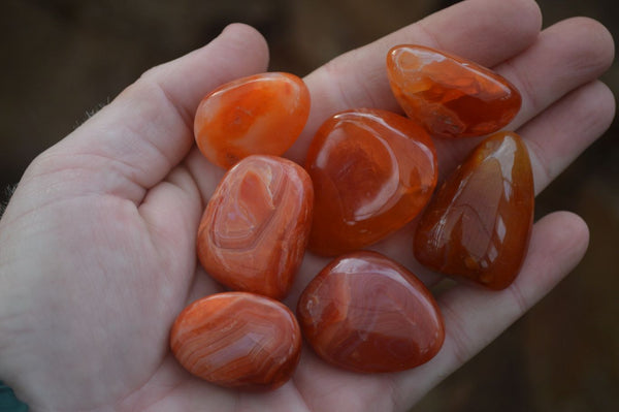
the oval polished stone at (482, 215) camera depth (cm) = 24.8
the spot at (127, 306) observed depth (cm) = 23.0
the spot at (76, 206) depth estimate (cm) = 23.3
